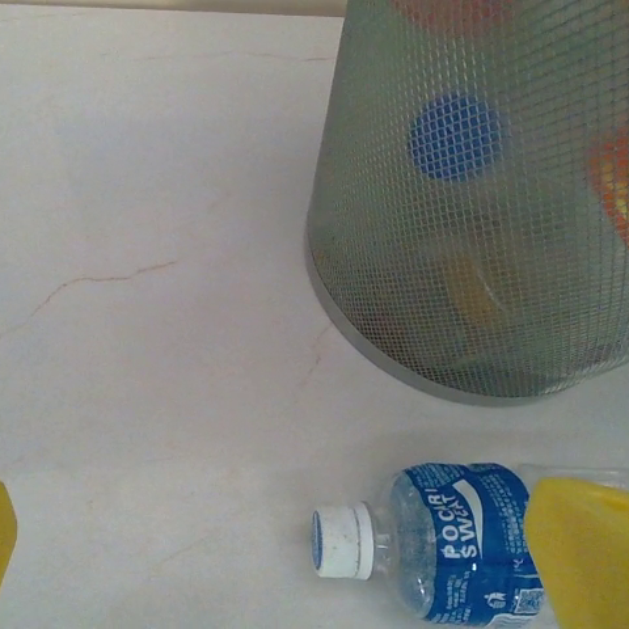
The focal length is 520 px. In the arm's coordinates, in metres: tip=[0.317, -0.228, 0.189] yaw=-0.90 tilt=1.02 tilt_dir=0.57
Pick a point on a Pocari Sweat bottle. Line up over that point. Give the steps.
Pocari Sweat bottle: at (451, 537)
Where the gripper would land: (215, 584)
Gap right in the image ≈ 0.090 m
Gap up in the image ≈ 0.012 m
Image right, in the arm's axes = (cos(yaw), sin(yaw)) = (cos(-0.90), sin(-0.90)) = (0.622, -0.783)
Image up, in the arm's axes = (-sin(yaw), cos(yaw)) = (0.783, 0.622)
Move = gap right × image right + gap up × image up = 0.090 × (0.622, -0.783) + 0.012 × (0.783, 0.622) = (0.065, -0.063) m
New position = tip + move = (0.317, -0.228) + (0.065, -0.063) = (0.382, -0.291) m
Length of the move = √(0.065² + (-0.063)²) = 0.091 m
Lined up to begin with (within 0.02 m)? 0.091 ≥ 0.02, so no
